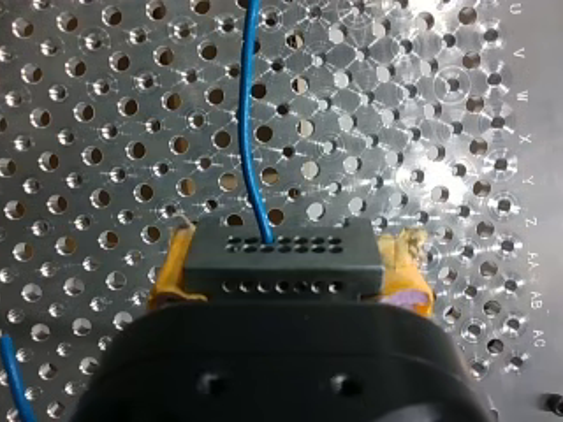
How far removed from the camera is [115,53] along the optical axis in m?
0.26

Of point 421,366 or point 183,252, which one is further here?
point 183,252

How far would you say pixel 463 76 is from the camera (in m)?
0.26

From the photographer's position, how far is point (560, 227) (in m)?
0.27

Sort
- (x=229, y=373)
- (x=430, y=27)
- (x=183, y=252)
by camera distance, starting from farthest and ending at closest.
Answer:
(x=430, y=27), (x=183, y=252), (x=229, y=373)

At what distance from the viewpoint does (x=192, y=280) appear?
110mm

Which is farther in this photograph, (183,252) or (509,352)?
(509,352)

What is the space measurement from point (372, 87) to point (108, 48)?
0.426ft

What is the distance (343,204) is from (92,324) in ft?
0.47

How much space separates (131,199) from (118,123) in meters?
0.04

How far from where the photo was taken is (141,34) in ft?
0.86

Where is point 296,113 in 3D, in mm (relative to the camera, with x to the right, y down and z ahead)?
(7, -48, 264)

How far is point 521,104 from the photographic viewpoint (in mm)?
267

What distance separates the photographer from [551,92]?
0.874 feet

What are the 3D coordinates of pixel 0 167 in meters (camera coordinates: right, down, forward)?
(-0.139, -0.021, 0.266)

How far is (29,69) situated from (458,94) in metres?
0.21

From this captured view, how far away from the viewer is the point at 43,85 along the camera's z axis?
0.26 meters

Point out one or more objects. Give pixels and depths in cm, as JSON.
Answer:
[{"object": "black connector", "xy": [280, 255], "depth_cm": 11.2}]
